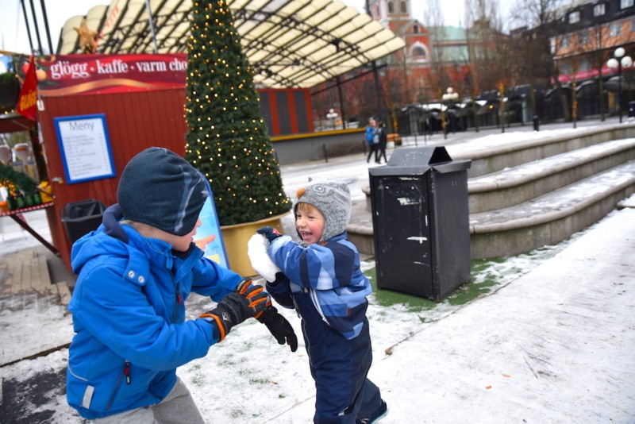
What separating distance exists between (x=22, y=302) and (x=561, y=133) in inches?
424

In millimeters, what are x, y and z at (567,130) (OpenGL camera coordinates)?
(6402, 2086, -11211)

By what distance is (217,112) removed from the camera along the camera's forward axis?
548 centimetres

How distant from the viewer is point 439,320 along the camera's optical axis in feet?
12.5

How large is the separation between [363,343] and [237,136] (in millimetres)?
3921

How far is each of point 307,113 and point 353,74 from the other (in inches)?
774

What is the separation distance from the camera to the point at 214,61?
5414mm

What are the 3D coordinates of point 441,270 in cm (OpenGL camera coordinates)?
(118, -56, -416)

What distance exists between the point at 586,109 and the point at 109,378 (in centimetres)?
4253

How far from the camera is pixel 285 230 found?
803 cm

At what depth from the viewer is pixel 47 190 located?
24.5ft

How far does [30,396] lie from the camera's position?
3.31 m

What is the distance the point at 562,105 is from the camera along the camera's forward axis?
3644cm

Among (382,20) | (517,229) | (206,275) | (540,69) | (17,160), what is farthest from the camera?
(382,20)

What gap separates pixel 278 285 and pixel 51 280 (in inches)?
251

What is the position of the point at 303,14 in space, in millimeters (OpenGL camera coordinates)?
(-686, 9743, -21594)

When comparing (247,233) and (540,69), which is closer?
(247,233)

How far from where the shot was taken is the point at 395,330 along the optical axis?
374 cm

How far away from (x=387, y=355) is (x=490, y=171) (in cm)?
501

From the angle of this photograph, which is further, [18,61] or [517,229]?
[18,61]

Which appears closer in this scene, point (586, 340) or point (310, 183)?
point (310, 183)

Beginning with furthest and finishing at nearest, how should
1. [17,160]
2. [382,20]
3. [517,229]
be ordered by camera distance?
1. [382,20]
2. [17,160]
3. [517,229]

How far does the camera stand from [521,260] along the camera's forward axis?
16.9ft
